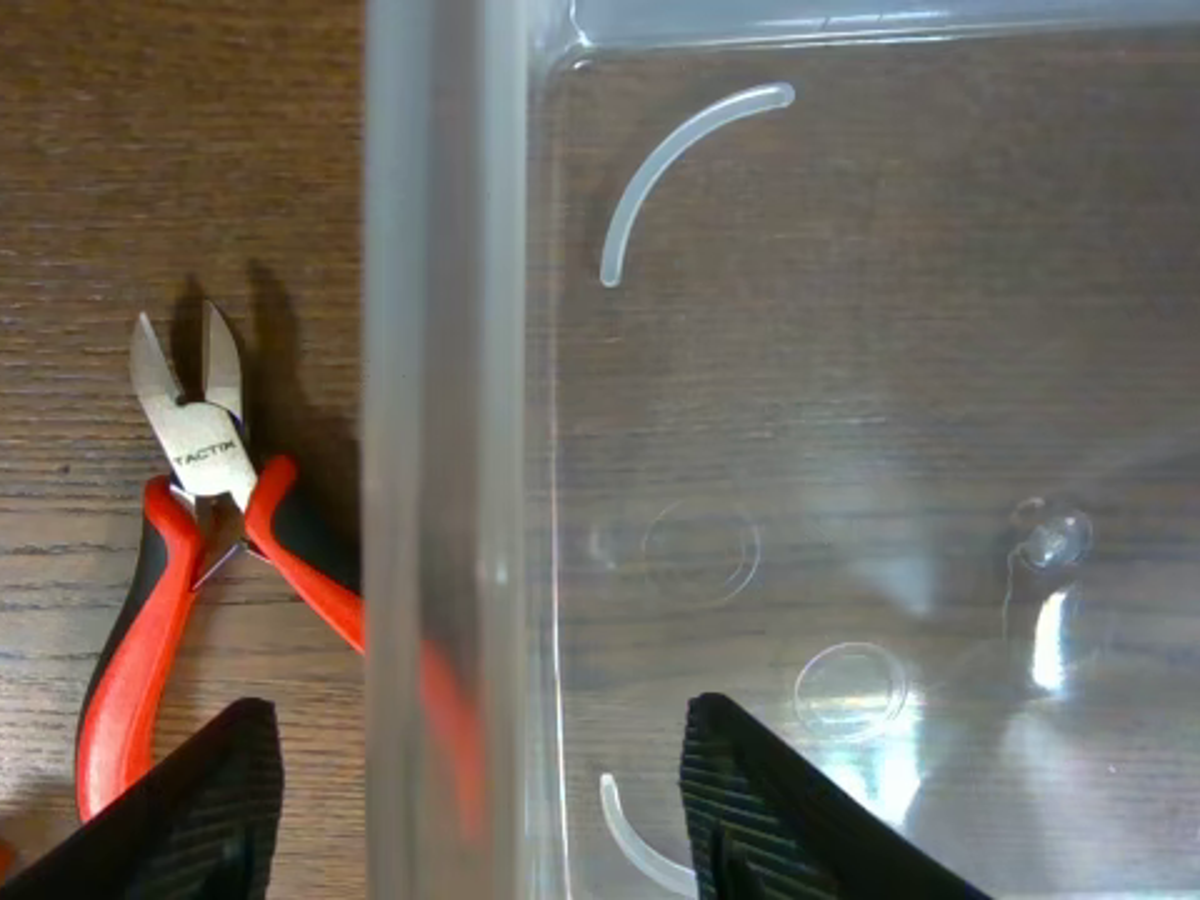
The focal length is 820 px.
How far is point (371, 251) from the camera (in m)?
0.132
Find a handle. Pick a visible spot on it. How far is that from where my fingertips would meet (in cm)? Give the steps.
Where the fingertips would meet: at (480, 738), depth ≈ 9.5 cm
Handle: at (143, 641), depth ≈ 13.7 cm
Ahead = object depth - fingertip depth = 13.7 - 9.5 = 4.2 cm
Right of the fingertips ≈ -5.7 cm
Down from the fingertips ≈ -0.2 cm
Distance = √(ahead² + right² + down²) = √(4.2² + (-5.7)² + (-0.2)²) = 7.1 cm
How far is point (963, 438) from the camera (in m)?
0.138
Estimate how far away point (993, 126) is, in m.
0.125
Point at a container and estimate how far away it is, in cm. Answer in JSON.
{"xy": [848, 476], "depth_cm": 13.9}
